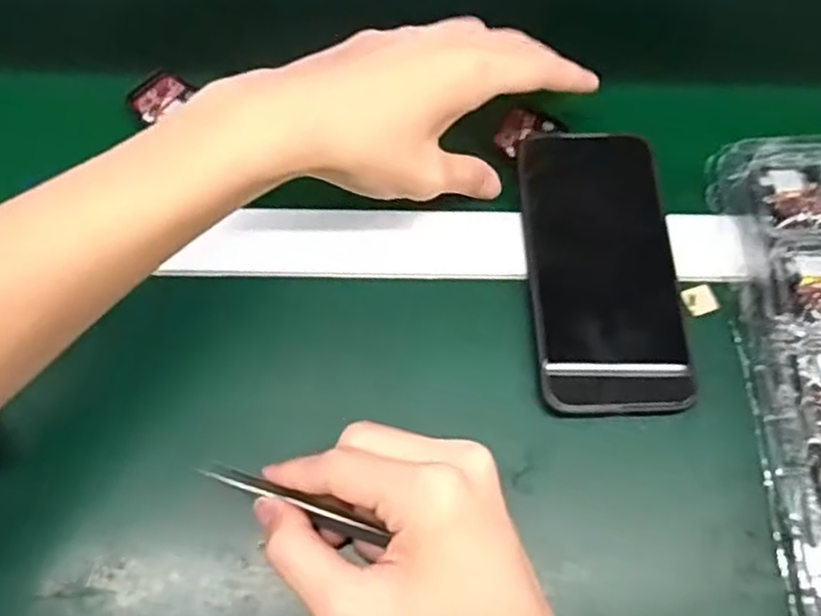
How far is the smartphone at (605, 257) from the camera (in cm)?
38.8
